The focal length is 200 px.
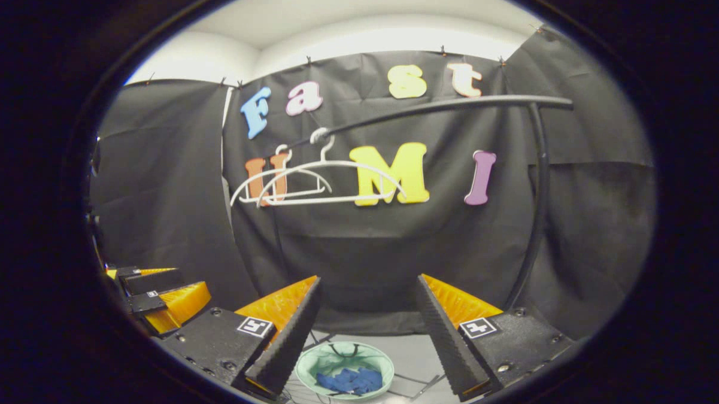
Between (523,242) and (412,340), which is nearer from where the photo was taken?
(523,242)

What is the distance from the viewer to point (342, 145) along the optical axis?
0.884 meters

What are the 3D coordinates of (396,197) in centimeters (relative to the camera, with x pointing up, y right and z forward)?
(2.5, 16.8, 85.6)

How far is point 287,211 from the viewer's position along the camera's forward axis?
0.977 meters

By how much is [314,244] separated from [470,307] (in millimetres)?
952

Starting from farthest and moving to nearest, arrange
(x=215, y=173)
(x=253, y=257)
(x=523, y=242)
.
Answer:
(x=253, y=257)
(x=215, y=173)
(x=523, y=242)

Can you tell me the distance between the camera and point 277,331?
0.225ft

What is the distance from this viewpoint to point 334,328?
103.2 cm

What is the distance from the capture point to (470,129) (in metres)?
0.738

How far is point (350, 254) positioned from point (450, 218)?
532mm

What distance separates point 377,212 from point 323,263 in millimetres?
430

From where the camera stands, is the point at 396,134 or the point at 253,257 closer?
the point at 396,134

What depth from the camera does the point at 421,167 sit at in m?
0.802

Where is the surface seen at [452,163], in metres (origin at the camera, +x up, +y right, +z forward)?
(0.203, 0.420, 0.780)

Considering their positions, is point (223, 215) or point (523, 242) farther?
point (223, 215)

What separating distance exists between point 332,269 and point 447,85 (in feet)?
4.158

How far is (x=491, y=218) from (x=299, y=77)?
4.564 feet

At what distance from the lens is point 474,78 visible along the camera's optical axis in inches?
27.24

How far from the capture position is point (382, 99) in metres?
0.834

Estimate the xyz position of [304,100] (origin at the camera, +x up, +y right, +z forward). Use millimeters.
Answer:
(641, -314, 900)

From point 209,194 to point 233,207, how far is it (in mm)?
243

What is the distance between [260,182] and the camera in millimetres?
994

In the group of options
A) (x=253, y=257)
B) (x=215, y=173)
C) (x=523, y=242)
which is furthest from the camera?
(x=253, y=257)
